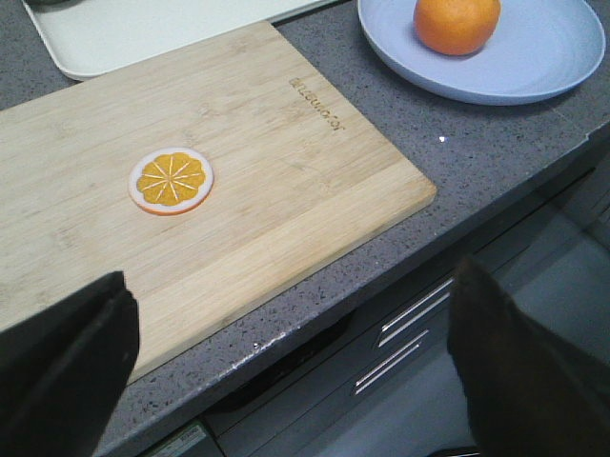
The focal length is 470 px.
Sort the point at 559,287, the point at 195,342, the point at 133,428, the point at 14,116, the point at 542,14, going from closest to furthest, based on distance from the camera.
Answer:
the point at 133,428 < the point at 195,342 < the point at 14,116 < the point at 542,14 < the point at 559,287

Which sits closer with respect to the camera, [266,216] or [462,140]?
[266,216]

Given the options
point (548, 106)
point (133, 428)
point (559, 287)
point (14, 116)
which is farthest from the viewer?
point (559, 287)

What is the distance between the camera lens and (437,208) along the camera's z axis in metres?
0.339

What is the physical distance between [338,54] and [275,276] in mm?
242

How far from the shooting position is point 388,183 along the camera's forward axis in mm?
338

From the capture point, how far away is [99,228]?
0.306 metres

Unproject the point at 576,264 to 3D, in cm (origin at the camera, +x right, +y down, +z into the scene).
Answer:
(75.4, 15.9, 131.5)

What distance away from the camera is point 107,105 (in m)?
0.371

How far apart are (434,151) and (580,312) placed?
43.69 inches

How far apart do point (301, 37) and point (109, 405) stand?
1.365 feet

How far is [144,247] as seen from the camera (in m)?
0.300

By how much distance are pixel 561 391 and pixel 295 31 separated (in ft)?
1.435

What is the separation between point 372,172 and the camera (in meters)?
0.343

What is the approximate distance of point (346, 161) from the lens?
348 millimetres

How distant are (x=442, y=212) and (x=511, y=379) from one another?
26.5 centimetres

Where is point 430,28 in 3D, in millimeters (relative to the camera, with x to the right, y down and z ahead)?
(111, -160, 418)

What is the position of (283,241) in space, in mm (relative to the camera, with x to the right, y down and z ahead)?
(-15, 22, 308)

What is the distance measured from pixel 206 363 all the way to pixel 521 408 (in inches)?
8.71

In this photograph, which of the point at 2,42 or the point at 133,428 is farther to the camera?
the point at 2,42

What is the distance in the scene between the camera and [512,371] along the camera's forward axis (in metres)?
0.081

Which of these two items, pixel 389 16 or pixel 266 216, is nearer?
pixel 266 216

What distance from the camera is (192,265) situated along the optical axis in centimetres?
29.4
